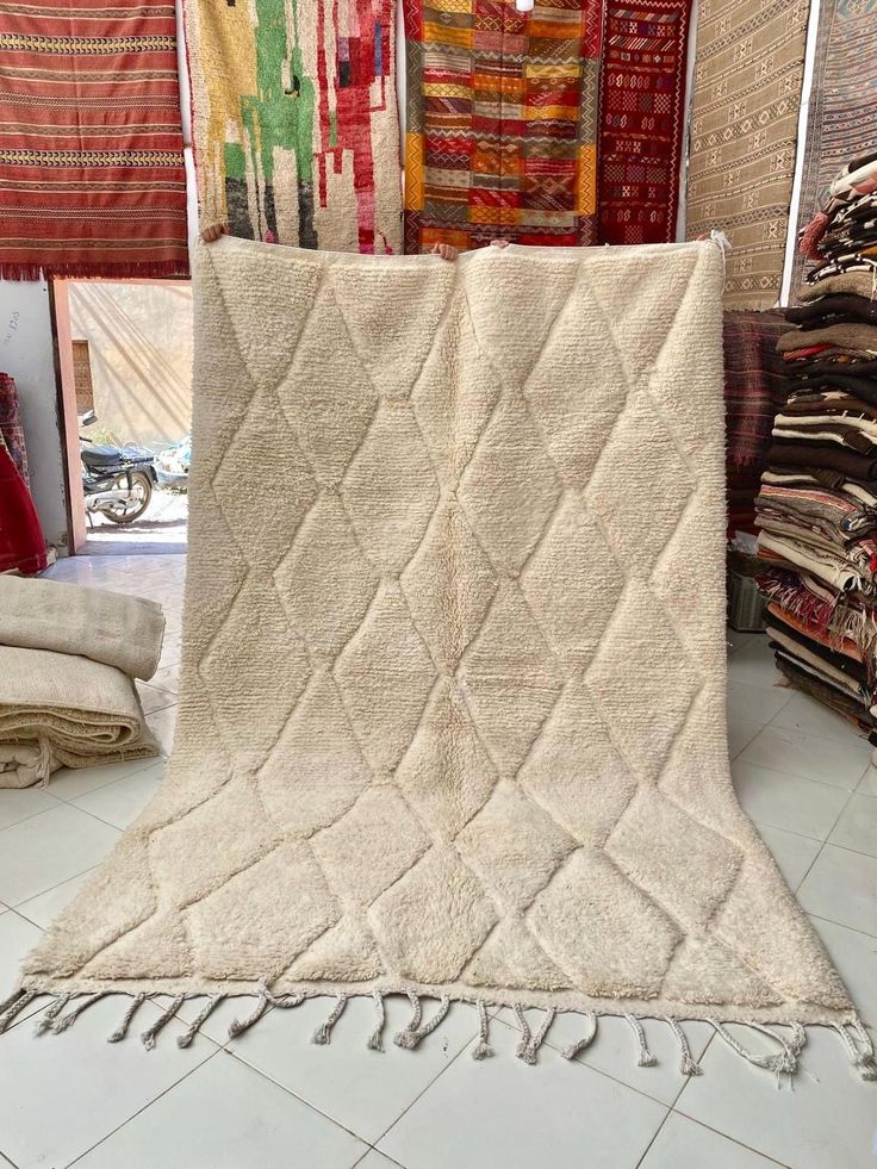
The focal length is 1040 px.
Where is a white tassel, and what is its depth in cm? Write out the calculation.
Pixel: (762, 1061)
Edge pixels: (707, 1020), (796, 1067)
Span in the image = sqrt((796 - 707)^2 + (1067 - 1020)^2) = 101 px
Physical span: about 21.2 cm
Depth = focal length * physical span / span in the image = 1040 * 21.2 / 101 = 218.3 cm
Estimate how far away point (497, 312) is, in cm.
308.5
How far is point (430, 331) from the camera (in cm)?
313.3
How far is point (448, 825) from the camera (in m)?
2.867
